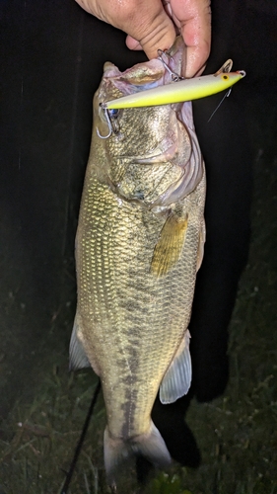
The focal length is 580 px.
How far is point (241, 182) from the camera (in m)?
0.674
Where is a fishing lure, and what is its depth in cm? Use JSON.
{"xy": [172, 92], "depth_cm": 47.9}
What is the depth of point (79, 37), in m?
0.647
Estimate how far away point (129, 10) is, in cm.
54.5
